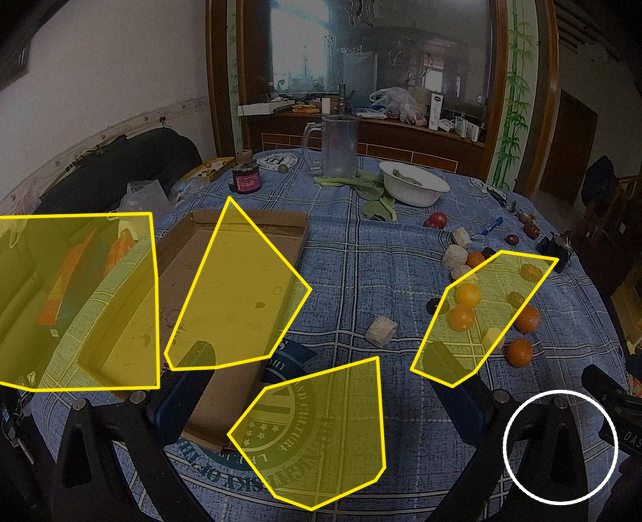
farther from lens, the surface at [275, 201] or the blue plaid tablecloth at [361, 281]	the surface at [275, 201]
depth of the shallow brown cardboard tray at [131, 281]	252 mm
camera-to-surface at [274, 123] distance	1067 mm
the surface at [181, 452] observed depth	143 mm
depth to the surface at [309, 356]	224 mm
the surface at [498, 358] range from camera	210 mm
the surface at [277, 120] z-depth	1050 mm
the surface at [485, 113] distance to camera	732 mm
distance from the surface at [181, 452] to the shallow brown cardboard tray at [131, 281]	218 mm
